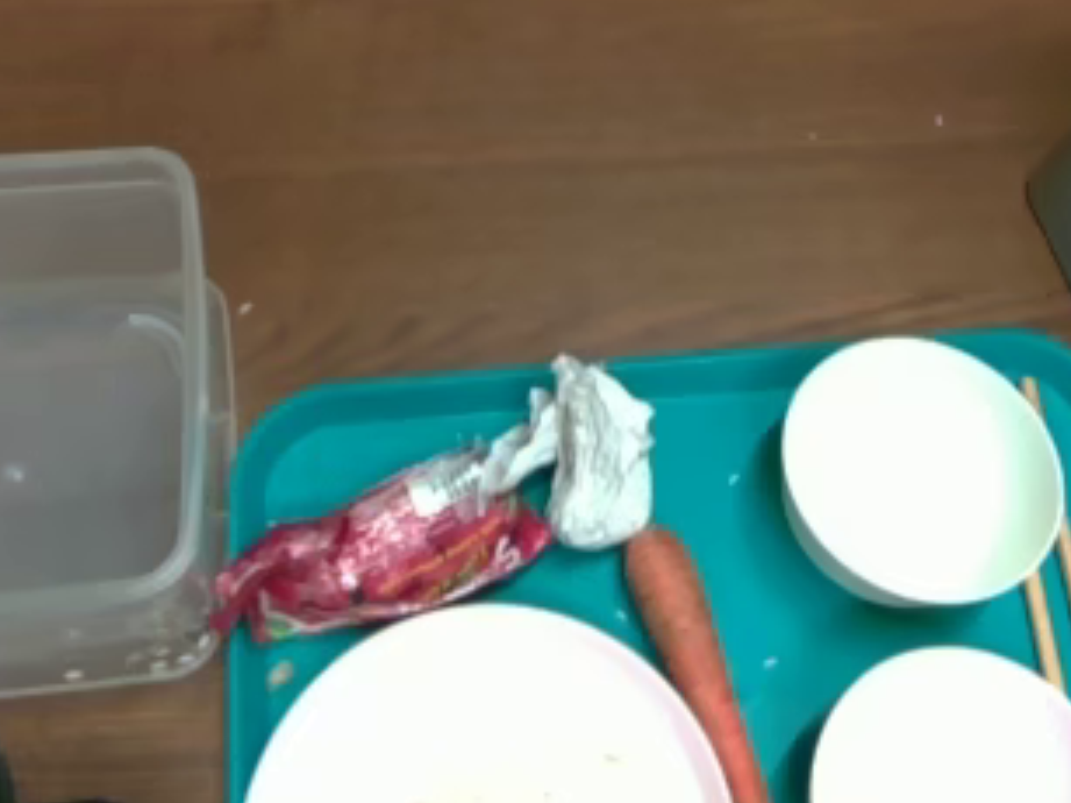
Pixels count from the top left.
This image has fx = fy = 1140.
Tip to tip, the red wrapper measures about 13 centimetres.
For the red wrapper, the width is 5 centimetres.
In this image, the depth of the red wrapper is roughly 46 centimetres.
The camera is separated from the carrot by 47 centimetres.
